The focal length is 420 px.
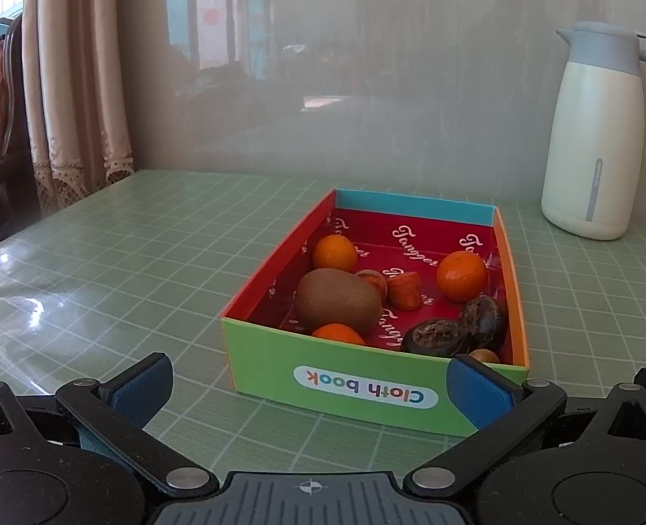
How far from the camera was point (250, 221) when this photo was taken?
497 mm

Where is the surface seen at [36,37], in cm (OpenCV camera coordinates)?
(-53.0, -41.7, 56.1)

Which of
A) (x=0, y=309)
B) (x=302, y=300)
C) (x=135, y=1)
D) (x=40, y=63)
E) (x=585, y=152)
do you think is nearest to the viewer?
(x=302, y=300)

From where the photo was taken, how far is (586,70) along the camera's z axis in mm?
385

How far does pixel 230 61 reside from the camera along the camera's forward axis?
2.107ft

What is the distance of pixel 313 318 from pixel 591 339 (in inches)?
8.84

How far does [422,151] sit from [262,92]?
277 mm

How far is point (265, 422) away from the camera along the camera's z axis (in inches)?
8.96

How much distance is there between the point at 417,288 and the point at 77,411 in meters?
0.287

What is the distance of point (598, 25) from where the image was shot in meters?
0.352

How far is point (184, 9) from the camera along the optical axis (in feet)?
2.045

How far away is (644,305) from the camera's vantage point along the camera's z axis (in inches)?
12.61

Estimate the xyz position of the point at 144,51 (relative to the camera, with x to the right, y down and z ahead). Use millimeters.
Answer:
(-339, -404, 680)

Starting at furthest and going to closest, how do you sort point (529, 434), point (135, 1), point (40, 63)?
point (135, 1)
point (40, 63)
point (529, 434)

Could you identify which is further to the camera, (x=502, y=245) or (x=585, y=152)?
(x=585, y=152)

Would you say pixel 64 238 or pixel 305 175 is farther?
pixel 305 175

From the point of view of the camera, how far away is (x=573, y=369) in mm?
259

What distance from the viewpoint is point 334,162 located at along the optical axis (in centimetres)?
66.0

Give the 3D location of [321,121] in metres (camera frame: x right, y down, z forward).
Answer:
(-0.001, -0.222, 0.640)

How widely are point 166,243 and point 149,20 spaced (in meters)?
0.506

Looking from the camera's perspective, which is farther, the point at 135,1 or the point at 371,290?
the point at 135,1

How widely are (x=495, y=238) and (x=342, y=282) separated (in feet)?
0.550

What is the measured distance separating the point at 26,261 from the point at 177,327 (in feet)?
0.827
